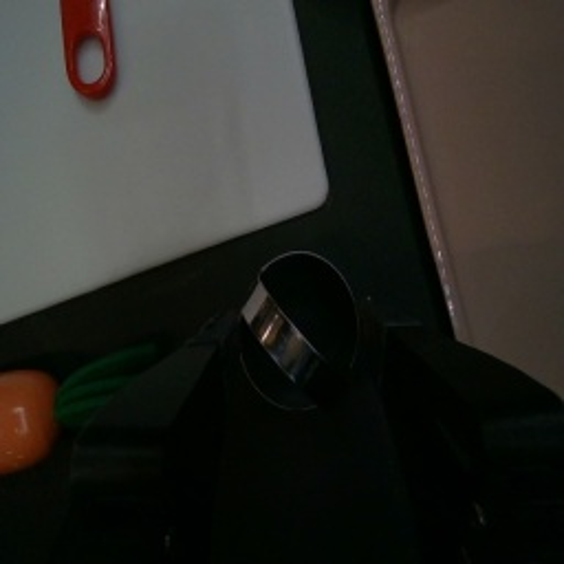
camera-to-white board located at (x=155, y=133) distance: 6.9 inches.
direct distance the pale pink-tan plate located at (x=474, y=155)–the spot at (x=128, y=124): 7.0 inches.
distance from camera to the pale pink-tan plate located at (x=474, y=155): 7.0 inches.
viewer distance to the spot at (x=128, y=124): 6.9 inches.
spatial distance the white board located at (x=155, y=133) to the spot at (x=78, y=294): 2.9 inches.
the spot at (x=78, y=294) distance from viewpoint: 7.0 inches.
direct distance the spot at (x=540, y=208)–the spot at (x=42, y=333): 10.4 inches.
